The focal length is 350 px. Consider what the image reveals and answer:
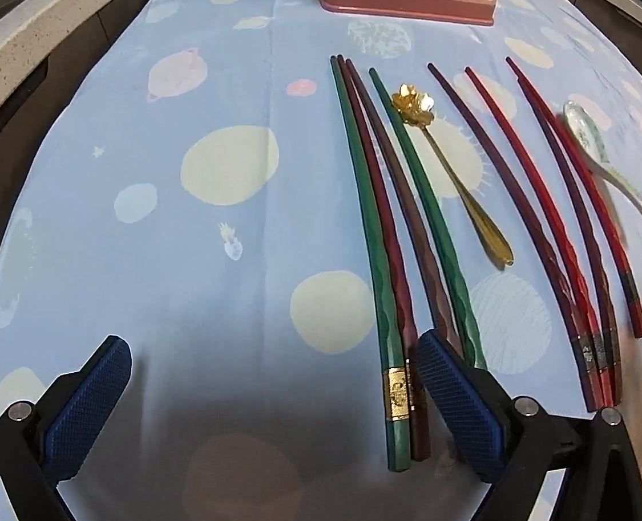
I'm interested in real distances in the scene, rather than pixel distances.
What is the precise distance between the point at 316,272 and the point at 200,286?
4.8cm

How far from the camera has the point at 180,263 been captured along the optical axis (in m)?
0.143

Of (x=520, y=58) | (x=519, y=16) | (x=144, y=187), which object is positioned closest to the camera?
(x=144, y=187)

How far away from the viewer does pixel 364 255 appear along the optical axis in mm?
150

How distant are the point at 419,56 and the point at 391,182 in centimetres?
13.0

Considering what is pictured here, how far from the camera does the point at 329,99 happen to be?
0.638ft

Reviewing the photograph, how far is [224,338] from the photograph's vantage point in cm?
13.1

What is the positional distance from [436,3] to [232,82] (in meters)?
0.216

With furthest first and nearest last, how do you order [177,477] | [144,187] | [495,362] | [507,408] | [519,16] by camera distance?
[519,16]
[144,187]
[495,362]
[177,477]
[507,408]

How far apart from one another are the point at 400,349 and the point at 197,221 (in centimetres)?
10.5

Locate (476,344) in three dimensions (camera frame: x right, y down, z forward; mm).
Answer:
(64, 35, 131)

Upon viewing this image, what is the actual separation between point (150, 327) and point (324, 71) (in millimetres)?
186

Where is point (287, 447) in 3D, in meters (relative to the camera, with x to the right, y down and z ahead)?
(-0.010, 0.068, 0.114)

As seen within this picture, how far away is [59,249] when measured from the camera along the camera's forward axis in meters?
0.142

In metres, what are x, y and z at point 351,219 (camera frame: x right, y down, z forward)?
(0.014, -0.018, 0.158)

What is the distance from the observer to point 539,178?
17.3 cm

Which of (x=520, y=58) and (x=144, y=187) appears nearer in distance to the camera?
(x=144, y=187)

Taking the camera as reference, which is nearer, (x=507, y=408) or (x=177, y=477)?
(x=507, y=408)

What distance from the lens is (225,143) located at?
0.175m

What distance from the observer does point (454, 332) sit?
135 mm

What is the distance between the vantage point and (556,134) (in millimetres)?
199

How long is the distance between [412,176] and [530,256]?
7.4 cm

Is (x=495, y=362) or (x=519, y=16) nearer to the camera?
(x=495, y=362)
